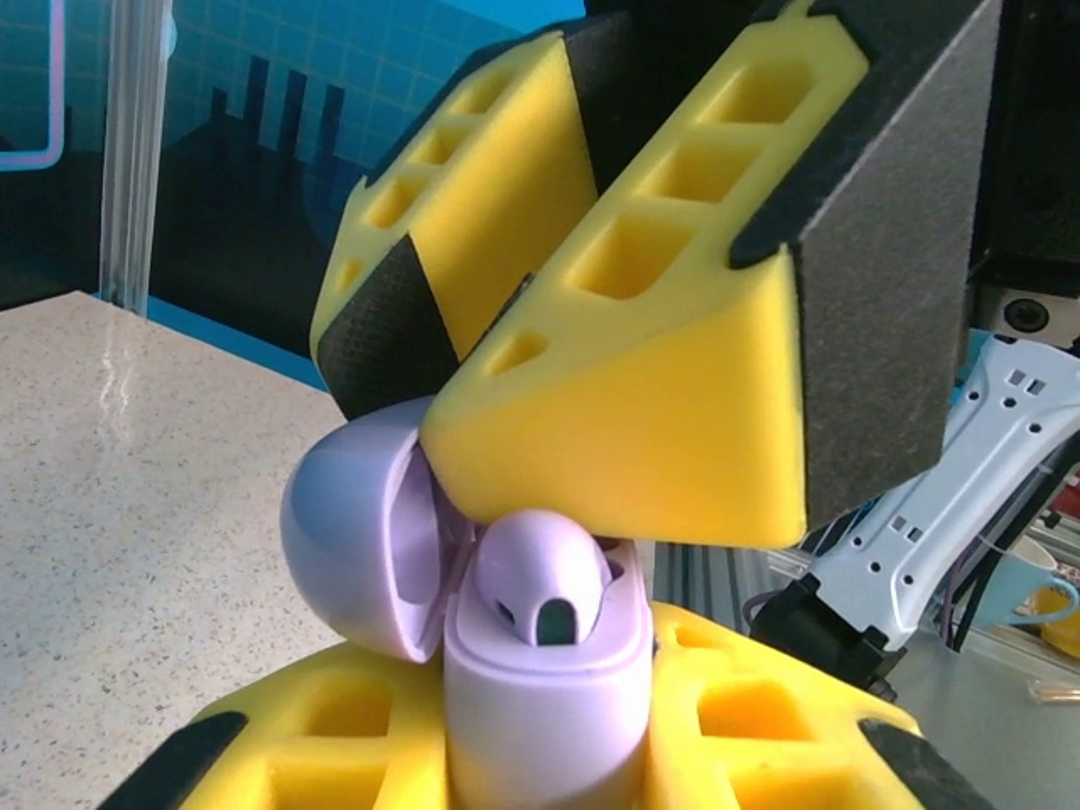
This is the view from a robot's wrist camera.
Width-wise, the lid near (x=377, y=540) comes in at 2 centimeters.
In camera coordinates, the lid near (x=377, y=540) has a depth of 6 centimeters.
